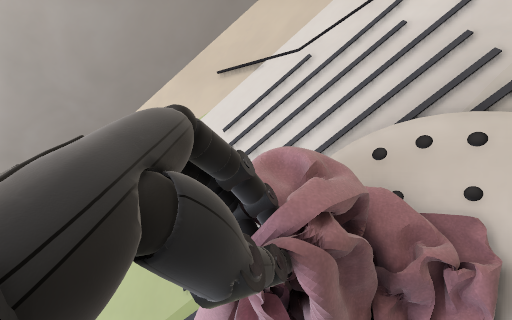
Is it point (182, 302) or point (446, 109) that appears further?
point (182, 302)

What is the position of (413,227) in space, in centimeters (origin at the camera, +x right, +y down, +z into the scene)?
(12.3, 5.3, 24.0)

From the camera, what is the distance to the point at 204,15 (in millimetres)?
1438

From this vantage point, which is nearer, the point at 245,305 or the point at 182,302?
the point at 245,305

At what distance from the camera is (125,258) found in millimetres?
70

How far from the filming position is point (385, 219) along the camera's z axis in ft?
0.81

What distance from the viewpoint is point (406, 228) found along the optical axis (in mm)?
240

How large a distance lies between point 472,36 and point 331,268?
0.33 metres

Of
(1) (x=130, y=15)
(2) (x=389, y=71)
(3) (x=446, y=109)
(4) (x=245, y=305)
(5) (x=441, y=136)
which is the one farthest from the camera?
(1) (x=130, y=15)

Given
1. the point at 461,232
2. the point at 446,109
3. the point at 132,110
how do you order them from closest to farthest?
the point at 461,232
the point at 446,109
the point at 132,110

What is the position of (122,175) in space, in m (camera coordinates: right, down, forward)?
(-0.033, 0.004, 0.077)

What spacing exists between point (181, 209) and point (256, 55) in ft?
1.81

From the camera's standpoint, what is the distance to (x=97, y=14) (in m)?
1.32

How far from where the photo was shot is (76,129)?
164.8 centimetres

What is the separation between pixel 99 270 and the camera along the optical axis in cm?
6.3

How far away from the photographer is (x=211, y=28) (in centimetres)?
148.6

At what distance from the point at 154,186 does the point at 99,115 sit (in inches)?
69.24

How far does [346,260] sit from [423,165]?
0.485 feet

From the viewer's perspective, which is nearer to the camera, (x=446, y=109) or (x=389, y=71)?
(x=446, y=109)

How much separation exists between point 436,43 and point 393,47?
0.05 meters

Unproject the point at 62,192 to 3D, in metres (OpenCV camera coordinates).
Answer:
(-0.040, 0.007, 0.064)

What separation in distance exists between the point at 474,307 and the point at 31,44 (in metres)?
1.69

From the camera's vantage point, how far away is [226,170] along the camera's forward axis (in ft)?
0.51
